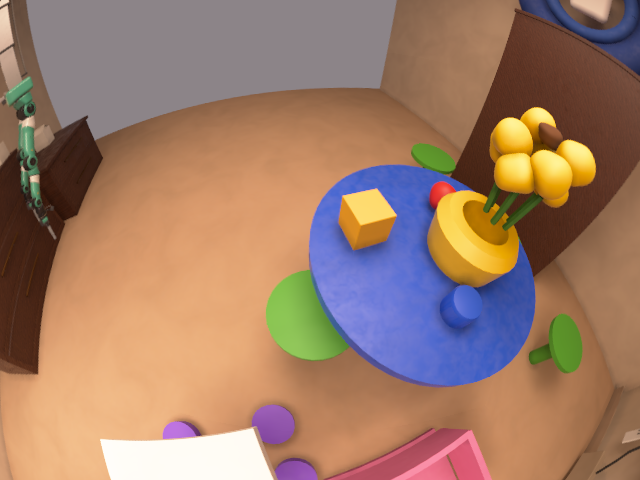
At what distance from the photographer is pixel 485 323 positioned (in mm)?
653

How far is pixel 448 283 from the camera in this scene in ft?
2.416

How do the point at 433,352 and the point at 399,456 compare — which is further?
the point at 399,456

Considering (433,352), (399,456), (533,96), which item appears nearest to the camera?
(433,352)

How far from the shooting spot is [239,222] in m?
1.491

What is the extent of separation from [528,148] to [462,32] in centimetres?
251.6

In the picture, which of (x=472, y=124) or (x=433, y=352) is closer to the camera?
(x=433, y=352)

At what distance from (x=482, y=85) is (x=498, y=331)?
95.44 inches

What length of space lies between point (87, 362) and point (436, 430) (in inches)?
74.55

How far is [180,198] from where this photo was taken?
1.591m

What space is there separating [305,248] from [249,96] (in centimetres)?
259.8

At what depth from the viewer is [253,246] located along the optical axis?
1391mm

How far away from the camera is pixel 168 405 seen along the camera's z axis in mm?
806

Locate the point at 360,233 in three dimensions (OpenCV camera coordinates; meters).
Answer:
(0.121, -0.019, 0.725)

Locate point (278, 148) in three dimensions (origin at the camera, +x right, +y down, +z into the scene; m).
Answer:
(-0.365, -0.804, 2.025)

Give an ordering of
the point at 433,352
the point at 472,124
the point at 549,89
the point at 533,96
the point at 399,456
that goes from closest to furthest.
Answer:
the point at 433,352
the point at 399,456
the point at 549,89
the point at 533,96
the point at 472,124

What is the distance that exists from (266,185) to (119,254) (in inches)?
46.26

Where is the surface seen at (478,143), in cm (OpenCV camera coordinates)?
(126.3, -76.9, 155.8)

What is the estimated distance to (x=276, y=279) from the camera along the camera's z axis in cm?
127.6

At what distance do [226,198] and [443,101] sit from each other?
262.2cm

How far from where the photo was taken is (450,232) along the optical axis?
2.206ft

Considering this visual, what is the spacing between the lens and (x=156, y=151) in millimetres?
1975

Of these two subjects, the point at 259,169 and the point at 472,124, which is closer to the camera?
the point at 259,169
